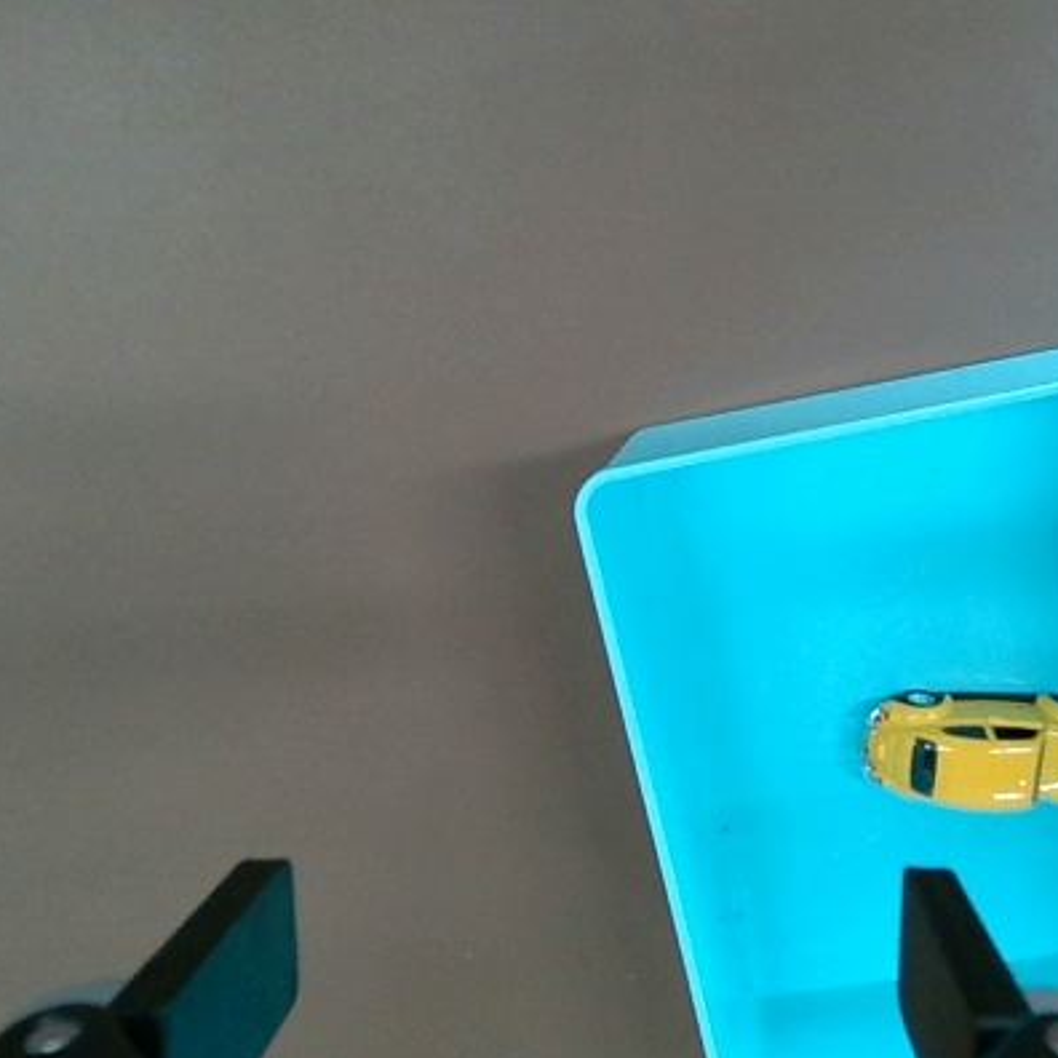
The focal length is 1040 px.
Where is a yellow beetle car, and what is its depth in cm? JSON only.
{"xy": [984, 752], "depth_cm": 44.2}
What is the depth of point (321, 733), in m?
0.478
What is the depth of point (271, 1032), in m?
0.142
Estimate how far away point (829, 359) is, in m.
0.426
